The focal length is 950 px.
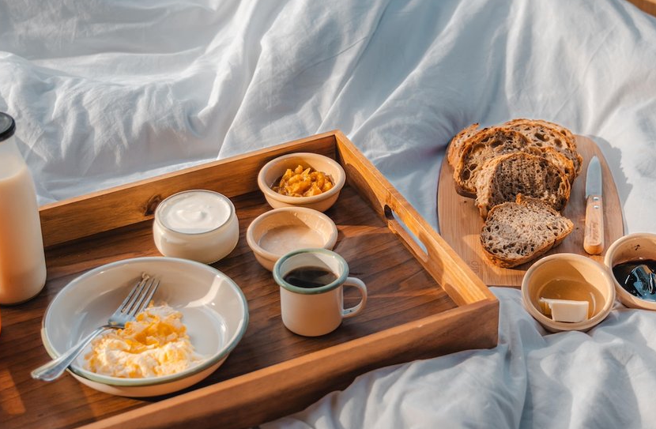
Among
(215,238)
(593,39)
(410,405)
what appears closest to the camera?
(410,405)

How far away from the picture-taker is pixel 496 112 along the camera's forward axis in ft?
5.74

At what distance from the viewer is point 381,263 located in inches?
49.4

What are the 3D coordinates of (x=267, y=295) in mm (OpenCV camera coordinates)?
(-77, 103, 1200)

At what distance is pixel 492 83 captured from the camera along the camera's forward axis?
1.77 m

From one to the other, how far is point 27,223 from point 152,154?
501 mm

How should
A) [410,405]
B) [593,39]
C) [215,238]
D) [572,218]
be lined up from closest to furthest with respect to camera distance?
1. [410,405]
2. [215,238]
3. [572,218]
4. [593,39]

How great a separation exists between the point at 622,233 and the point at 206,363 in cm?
73

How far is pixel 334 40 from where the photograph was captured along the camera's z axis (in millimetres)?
1733

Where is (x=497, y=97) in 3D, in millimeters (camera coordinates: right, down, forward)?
(318, -219, 1772)

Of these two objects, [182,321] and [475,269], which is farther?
[475,269]

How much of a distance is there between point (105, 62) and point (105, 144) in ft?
0.84

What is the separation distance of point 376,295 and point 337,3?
0.76m

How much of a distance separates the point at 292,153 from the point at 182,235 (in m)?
0.26

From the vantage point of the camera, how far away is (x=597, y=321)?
1247 millimetres

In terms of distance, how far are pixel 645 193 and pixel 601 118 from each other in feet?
0.85

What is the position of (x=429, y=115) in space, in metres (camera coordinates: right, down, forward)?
(0.18, -0.17, 1.67)

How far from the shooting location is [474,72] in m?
1.77

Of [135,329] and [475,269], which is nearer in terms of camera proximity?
[135,329]

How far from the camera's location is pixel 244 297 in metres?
1.15

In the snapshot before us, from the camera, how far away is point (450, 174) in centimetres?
157

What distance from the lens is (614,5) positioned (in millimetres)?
1793

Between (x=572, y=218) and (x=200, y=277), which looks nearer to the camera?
(x=200, y=277)
